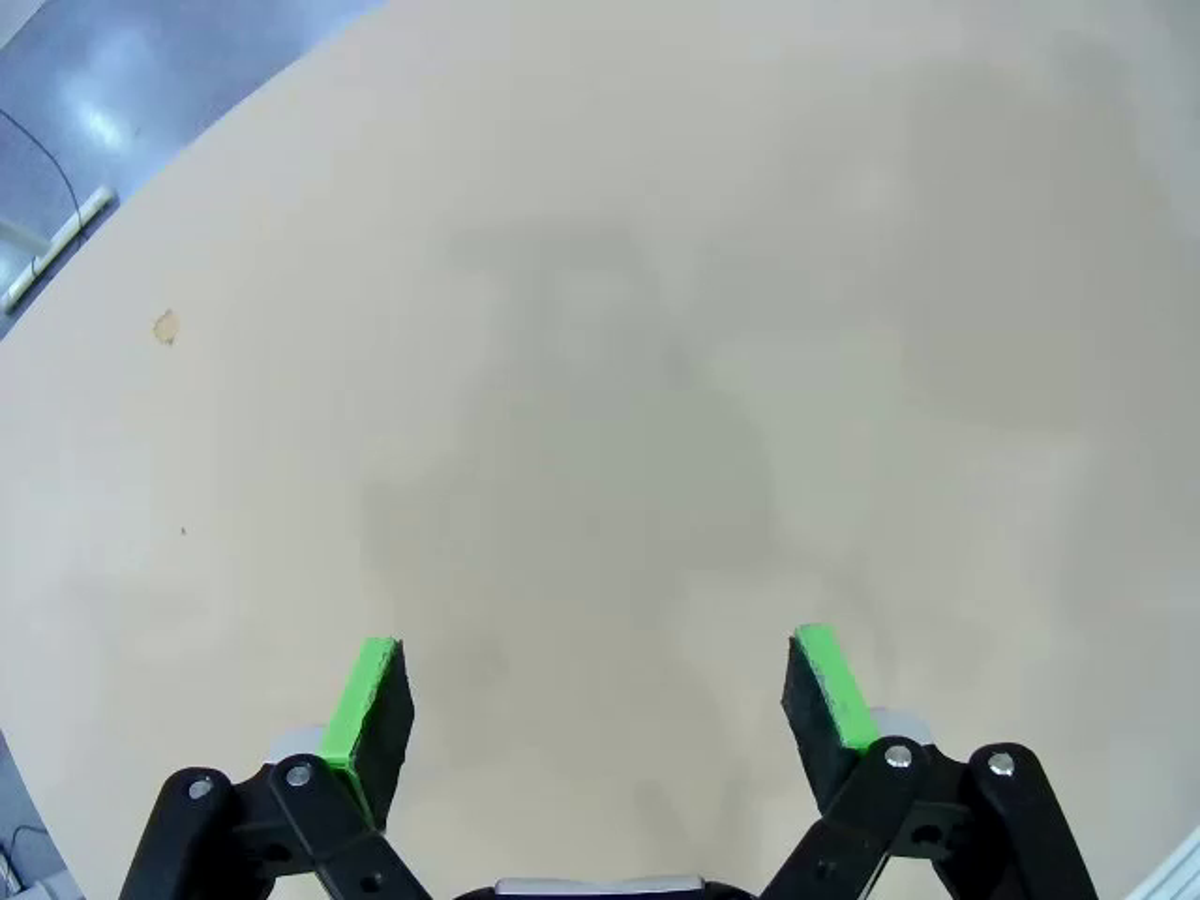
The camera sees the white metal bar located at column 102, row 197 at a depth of 1.356 metres.
